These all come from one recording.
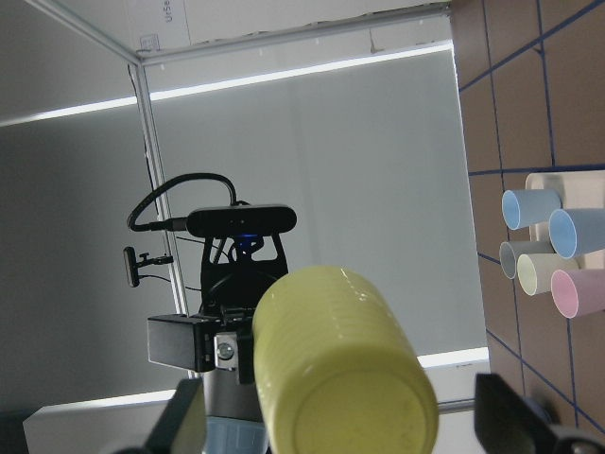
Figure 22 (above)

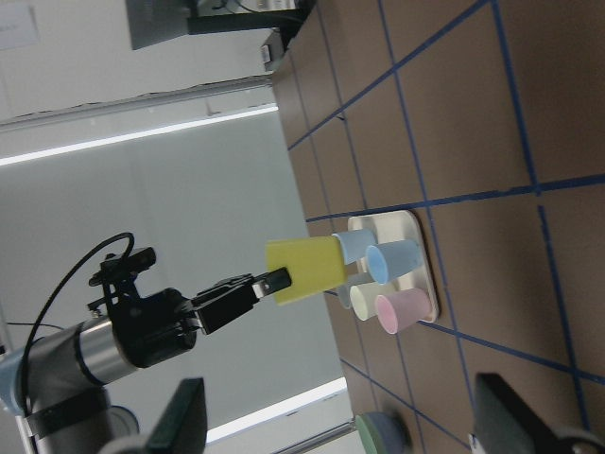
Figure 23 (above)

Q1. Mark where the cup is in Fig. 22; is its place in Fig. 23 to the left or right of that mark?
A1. left

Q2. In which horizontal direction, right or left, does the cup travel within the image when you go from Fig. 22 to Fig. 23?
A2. left

